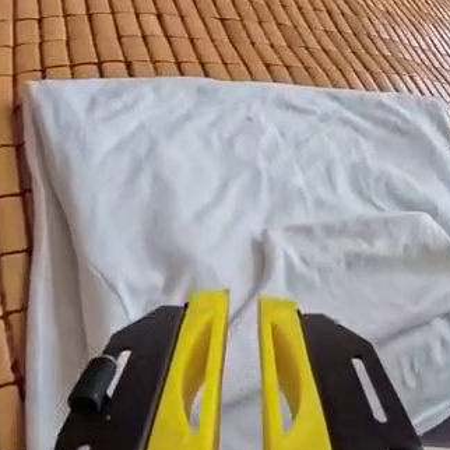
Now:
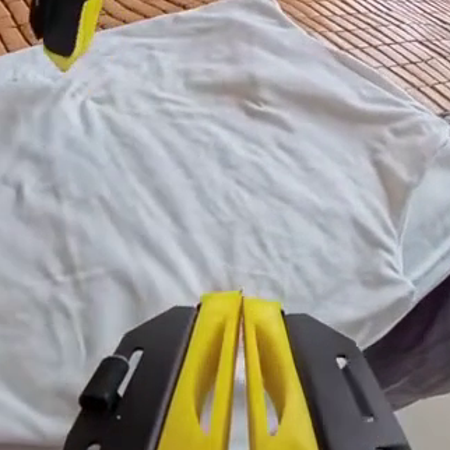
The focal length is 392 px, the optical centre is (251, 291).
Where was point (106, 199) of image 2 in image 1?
[336, 298]
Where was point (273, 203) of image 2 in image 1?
[425, 330]
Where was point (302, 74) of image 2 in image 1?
out of view
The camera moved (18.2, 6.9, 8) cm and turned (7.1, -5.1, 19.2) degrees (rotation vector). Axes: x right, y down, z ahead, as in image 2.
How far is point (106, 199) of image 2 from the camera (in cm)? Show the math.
Match in image 1: (336, 298)
Lens distortion: too large to triangulate
Depth by eye ~ 21.6 cm
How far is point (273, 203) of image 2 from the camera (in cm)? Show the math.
Match in image 1: (425, 330)
Lens distortion: too large to triangulate
Depth by eye ~ 23.2 cm
